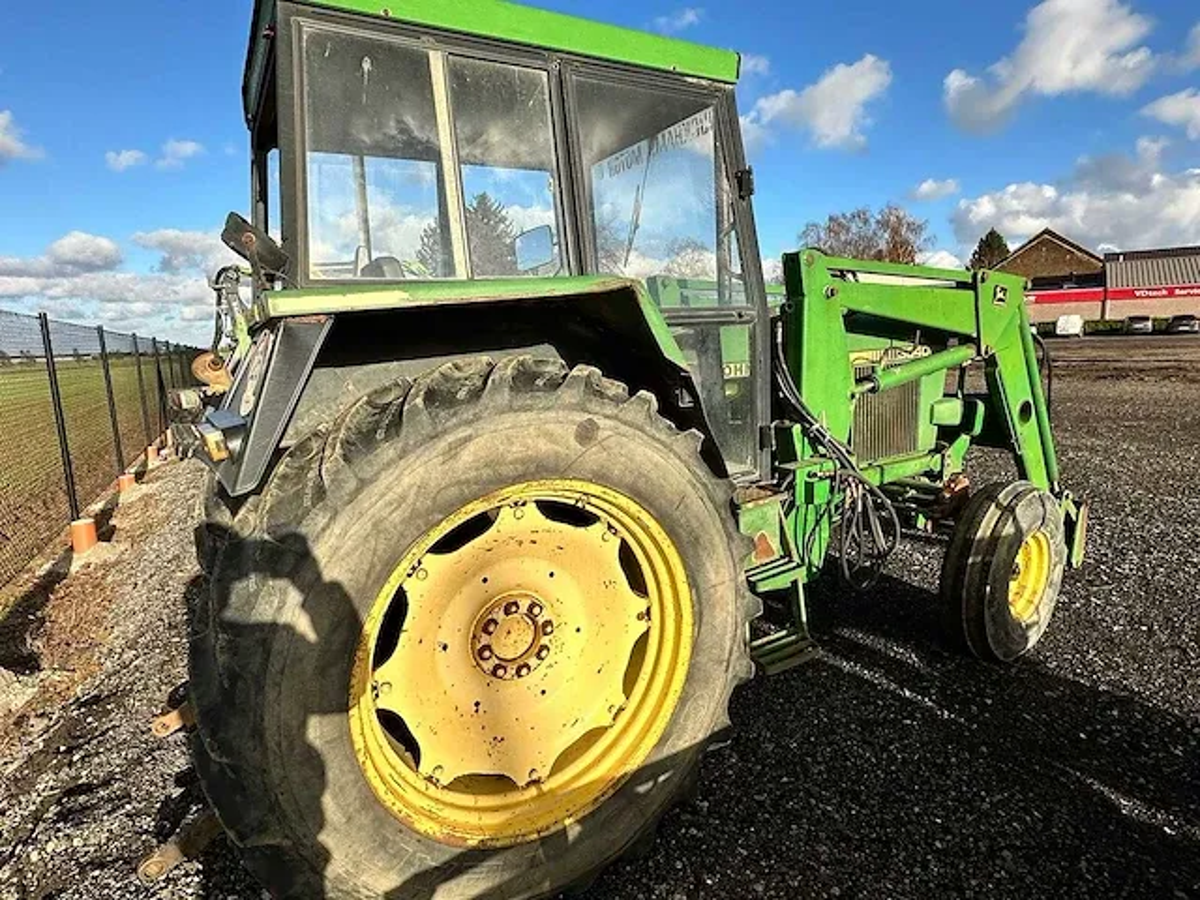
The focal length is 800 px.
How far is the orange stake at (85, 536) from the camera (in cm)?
626.2
